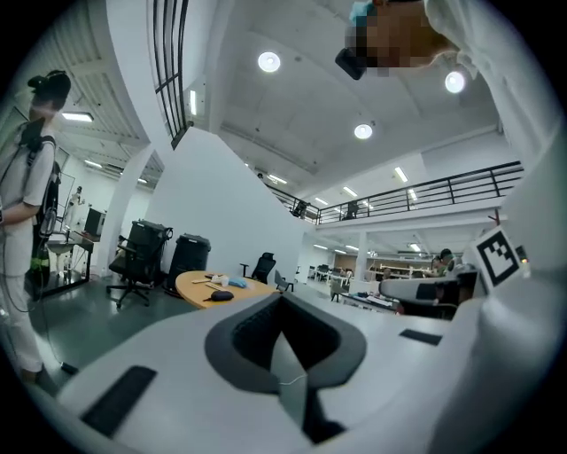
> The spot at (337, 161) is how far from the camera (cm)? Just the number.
562.8
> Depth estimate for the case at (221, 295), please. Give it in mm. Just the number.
764
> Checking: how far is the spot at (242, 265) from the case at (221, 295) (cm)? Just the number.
208.1
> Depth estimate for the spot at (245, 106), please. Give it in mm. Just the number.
3839
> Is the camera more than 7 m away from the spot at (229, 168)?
nope
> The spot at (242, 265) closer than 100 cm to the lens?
nope
